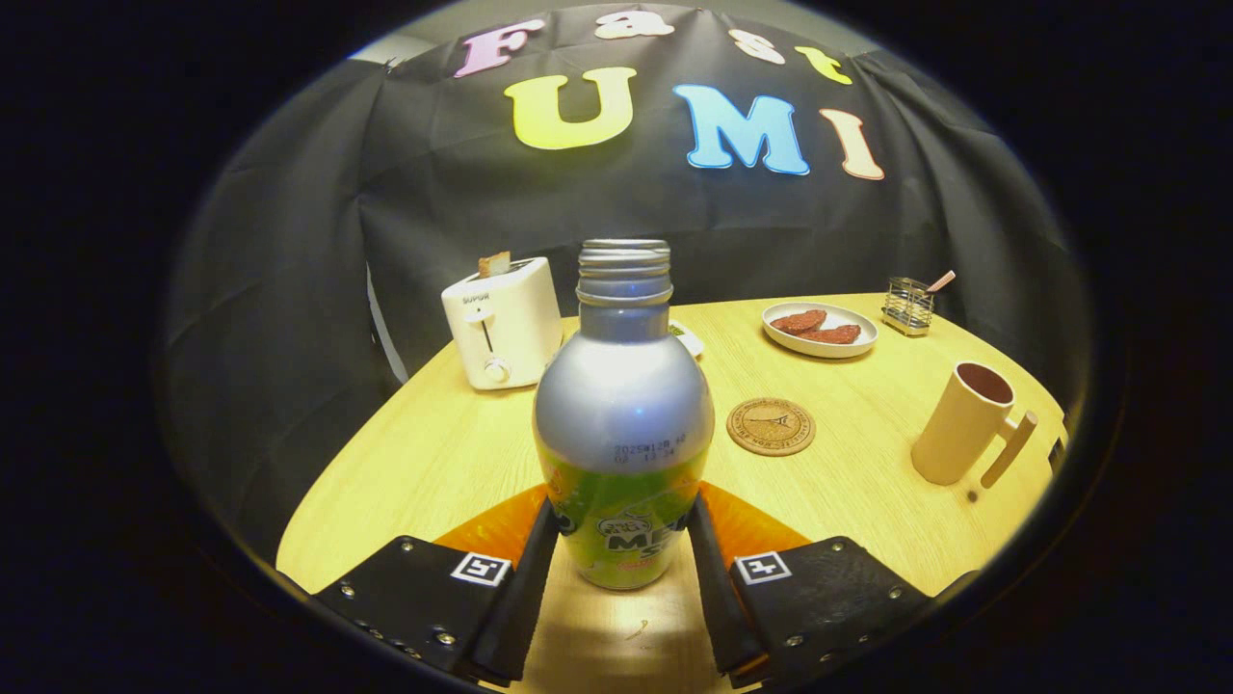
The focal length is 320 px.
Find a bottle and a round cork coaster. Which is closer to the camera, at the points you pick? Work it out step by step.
Bottle: at (622, 413), depth ≈ 8.3 cm
Round cork coaster: at (772, 426), depth ≈ 28.8 cm
Comparison: 8.3 < 28.8
Closer: bottle
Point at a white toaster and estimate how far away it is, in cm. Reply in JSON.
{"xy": [500, 322], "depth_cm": 34.5}
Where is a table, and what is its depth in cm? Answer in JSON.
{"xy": [432, 463], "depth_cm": 28.1}
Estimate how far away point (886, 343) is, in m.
0.407
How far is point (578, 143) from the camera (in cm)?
52.2
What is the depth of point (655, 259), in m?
0.082
